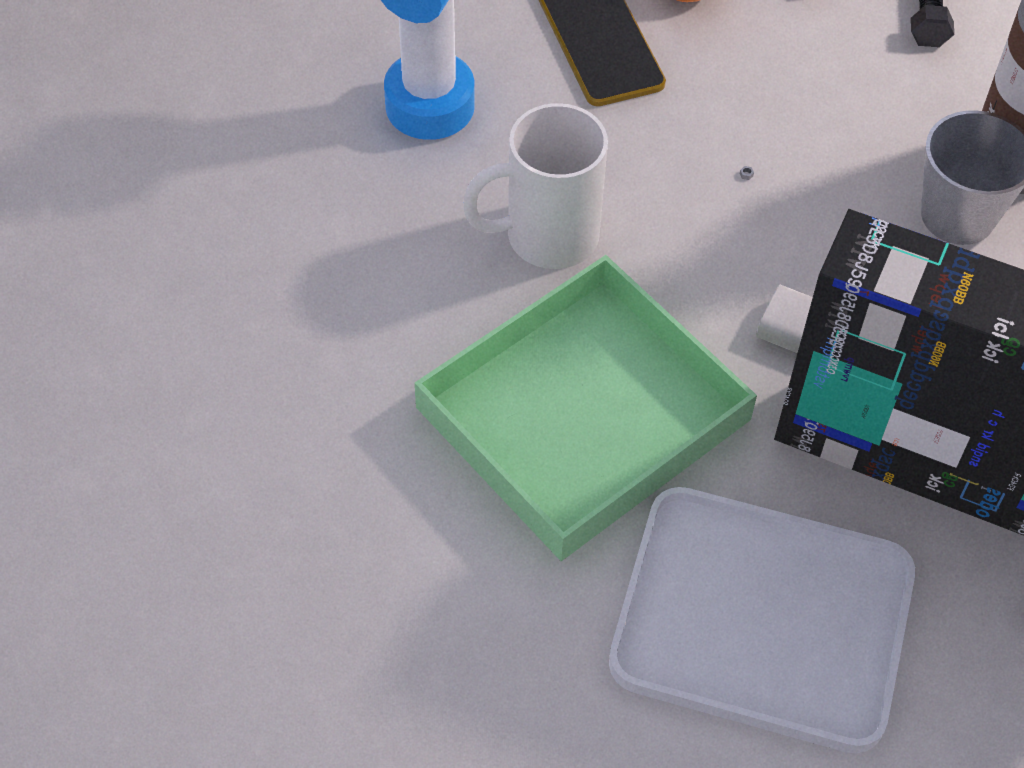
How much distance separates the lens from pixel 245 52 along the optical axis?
141.0 cm

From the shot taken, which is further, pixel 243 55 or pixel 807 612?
pixel 243 55

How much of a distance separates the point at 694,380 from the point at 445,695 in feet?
0.99

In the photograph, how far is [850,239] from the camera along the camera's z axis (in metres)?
1.06

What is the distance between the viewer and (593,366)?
123.8 centimetres

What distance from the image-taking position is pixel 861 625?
112.7cm

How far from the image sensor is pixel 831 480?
1191 millimetres

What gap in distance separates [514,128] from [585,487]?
0.870 ft

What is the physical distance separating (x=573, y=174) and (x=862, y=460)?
0.28m

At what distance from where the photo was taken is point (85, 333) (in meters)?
1.25

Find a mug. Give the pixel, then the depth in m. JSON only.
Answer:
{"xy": [547, 202], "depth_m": 1.225}

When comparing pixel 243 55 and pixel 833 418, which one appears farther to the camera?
pixel 243 55

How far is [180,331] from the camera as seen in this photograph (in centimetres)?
125.4

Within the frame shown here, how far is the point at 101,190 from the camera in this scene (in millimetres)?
1327

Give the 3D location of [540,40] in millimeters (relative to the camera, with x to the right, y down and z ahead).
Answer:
(24, -288, 1422)

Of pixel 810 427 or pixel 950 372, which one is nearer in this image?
pixel 950 372

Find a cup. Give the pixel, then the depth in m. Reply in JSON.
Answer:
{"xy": [972, 164], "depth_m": 1.316}

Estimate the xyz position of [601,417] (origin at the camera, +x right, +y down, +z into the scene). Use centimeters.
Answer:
(6.4, 2.4, 121.4)

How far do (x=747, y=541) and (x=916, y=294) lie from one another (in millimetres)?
222
